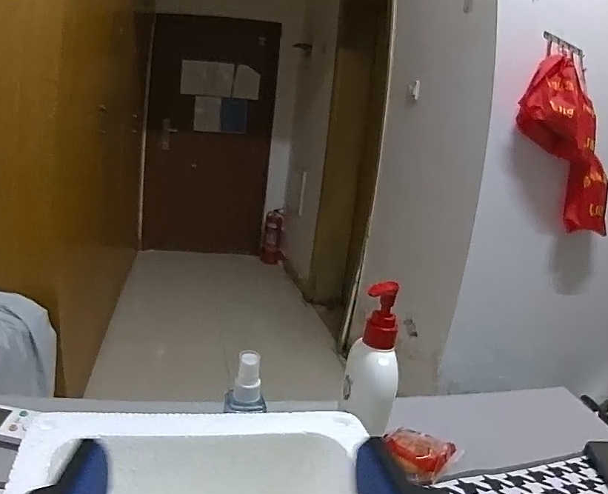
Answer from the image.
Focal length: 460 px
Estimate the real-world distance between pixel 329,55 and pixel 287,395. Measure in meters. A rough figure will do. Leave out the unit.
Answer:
2.2
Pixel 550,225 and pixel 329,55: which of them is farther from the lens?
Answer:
pixel 329,55
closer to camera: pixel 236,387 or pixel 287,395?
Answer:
pixel 236,387
